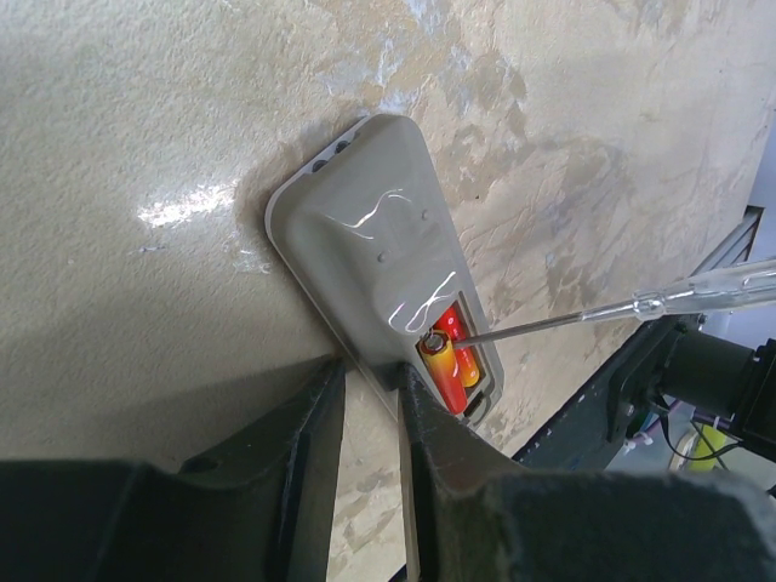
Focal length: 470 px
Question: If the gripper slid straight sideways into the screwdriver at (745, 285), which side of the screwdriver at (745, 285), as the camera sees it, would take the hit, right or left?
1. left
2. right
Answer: 1

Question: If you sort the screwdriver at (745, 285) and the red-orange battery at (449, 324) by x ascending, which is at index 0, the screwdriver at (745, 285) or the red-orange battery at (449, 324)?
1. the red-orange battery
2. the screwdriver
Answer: 1

